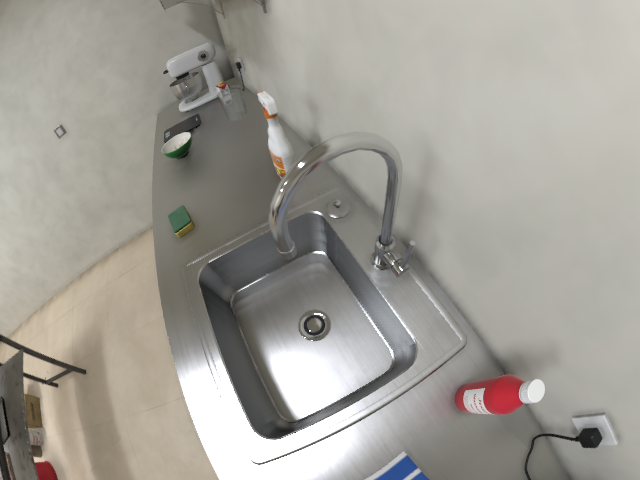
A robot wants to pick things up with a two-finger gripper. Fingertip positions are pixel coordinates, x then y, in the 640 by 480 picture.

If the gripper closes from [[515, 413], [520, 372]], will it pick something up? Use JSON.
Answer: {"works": true}

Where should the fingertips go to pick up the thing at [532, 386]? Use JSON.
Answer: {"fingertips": [[517, 418], [522, 367]]}

